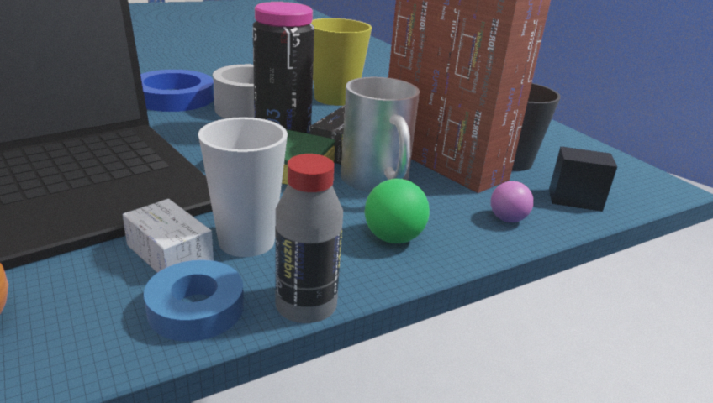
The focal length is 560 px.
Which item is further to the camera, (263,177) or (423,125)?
(423,125)

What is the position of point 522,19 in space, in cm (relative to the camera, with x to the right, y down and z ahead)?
(15.3, -16.8, 51.7)

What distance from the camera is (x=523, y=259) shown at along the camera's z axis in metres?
0.493

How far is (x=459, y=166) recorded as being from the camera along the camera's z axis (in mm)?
604

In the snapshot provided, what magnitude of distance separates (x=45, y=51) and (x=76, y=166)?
128mm

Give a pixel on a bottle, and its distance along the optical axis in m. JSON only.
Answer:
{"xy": [308, 241], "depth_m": 0.367}

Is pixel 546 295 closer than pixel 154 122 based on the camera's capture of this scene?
No

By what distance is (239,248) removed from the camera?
18.15 inches

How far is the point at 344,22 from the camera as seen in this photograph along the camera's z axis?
0.815m

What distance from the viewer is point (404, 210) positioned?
0.466 meters

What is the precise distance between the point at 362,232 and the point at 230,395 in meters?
1.111

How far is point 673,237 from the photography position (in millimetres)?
2327

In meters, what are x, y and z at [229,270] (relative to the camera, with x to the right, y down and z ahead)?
(-0.094, 0.052, 0.418)

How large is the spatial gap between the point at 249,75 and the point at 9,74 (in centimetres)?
29.9

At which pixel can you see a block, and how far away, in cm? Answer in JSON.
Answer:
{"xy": [582, 178], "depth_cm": 56.7}

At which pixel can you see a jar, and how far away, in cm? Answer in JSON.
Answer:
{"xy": [283, 65], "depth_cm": 61.7}

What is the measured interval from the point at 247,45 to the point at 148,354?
796mm

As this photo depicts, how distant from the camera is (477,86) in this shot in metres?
0.557

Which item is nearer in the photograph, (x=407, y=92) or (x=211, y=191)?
(x=211, y=191)

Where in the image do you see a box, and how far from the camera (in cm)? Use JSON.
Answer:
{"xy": [166, 235], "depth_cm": 43.1}

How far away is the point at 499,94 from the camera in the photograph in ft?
1.784
